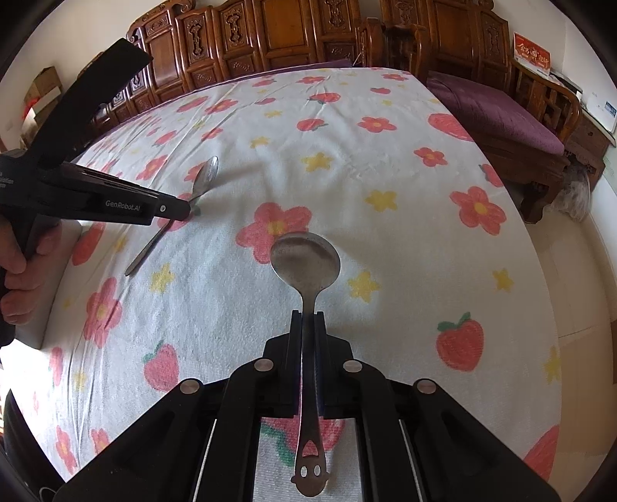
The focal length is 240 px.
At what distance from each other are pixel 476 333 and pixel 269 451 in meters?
0.137

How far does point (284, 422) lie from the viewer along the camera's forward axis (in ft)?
0.344

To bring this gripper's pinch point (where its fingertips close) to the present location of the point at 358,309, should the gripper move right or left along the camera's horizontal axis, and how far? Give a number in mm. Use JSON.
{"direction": "right", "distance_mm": 29}

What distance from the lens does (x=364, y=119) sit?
248 mm

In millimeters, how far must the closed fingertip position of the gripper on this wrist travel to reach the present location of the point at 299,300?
18

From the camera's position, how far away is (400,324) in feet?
0.410

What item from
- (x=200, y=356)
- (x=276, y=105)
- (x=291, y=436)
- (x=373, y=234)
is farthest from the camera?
(x=276, y=105)

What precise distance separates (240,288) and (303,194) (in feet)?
0.294

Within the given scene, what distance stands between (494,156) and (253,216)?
762 millimetres

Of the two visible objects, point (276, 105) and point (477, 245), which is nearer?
point (477, 245)

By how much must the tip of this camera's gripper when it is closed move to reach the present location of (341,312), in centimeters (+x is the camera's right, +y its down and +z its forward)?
(1.9, -0.6, 0.4)

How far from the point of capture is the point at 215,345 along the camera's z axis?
13.2 centimetres

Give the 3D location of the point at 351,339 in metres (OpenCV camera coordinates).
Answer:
(0.025, 0.043, 0.125)

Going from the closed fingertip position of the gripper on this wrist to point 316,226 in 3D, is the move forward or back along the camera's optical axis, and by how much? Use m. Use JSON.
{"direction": "forward", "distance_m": 0.039}

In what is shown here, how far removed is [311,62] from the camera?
818 mm

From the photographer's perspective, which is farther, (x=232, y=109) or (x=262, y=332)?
(x=232, y=109)

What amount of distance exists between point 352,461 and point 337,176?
205 mm

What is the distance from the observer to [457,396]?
9.7 centimetres

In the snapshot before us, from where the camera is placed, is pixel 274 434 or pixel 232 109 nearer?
pixel 274 434

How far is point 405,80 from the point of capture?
342mm

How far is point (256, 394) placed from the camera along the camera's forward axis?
0.219ft

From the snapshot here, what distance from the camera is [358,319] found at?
13.0 cm

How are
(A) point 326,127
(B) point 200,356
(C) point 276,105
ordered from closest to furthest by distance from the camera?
(B) point 200,356
(A) point 326,127
(C) point 276,105

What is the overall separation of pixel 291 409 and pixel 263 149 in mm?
240

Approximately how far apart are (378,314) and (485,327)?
73 mm

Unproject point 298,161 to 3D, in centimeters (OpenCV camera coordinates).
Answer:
(-0.8, -9.4, 21.3)

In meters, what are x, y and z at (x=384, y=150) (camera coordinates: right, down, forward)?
(0.077, -0.110, 0.209)
